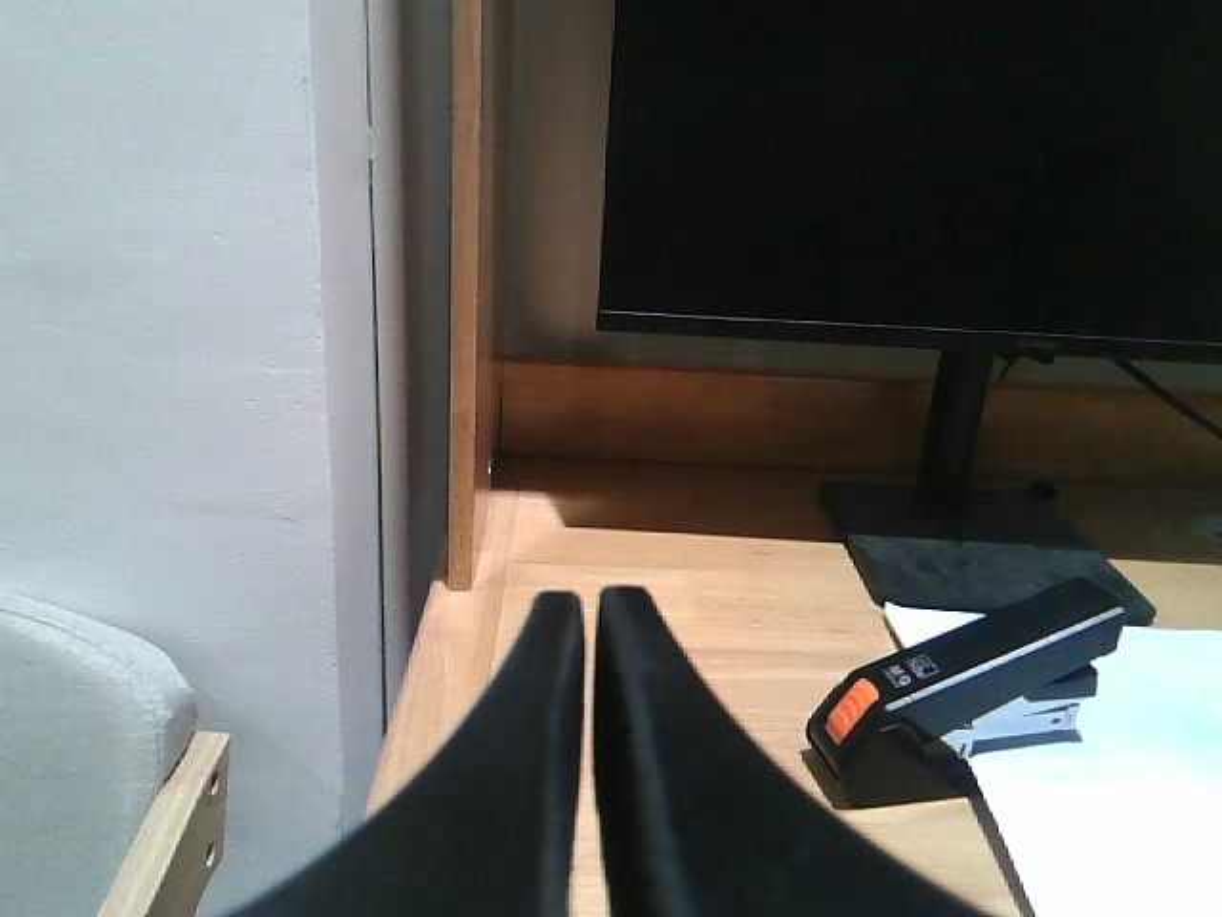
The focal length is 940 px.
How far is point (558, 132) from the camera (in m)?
0.729
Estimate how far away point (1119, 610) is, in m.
0.424
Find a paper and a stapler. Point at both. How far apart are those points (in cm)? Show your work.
Paper: pixel (1110, 816), depth: about 41.4 cm
Stapler: pixel (1003, 679), depth: about 42.4 cm
Gap in the image plane: about 7.1 cm
Depth gap = 42.4 - 41.4 = 1.0 cm
Total distance = sqrt(gap in the image plane^2 + depth gap^2) = sqrt(7.1^2 + 1.0^2) = 7.2 cm
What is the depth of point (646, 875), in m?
0.062
